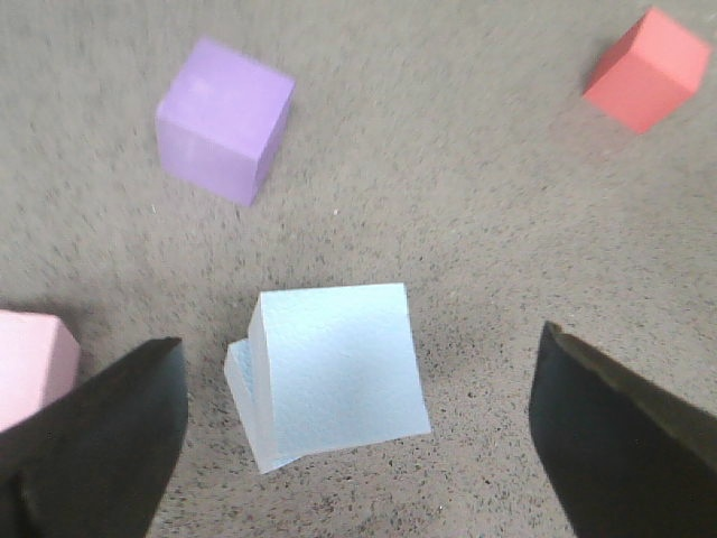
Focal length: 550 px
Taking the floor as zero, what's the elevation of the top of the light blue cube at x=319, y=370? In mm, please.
It reaches 123 mm.

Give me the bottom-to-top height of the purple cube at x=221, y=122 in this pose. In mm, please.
I'd say 62 mm.

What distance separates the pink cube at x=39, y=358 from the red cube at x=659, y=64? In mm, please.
I get 457 mm.

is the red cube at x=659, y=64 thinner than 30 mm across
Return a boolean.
false

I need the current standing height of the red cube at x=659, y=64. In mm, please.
Its top is 63 mm up.

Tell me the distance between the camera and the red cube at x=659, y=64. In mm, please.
It's about 429 mm away.

